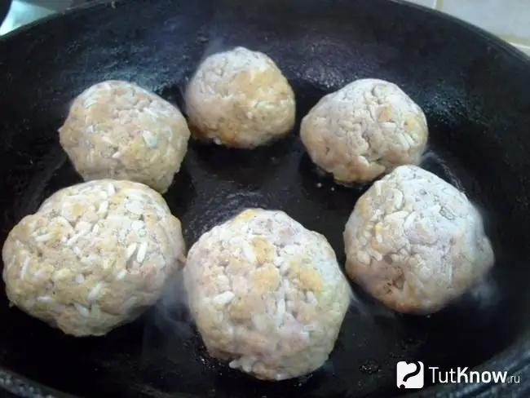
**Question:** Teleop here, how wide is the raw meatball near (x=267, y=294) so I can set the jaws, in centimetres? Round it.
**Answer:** 6cm

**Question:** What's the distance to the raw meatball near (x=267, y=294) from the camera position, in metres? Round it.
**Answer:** 0.35m

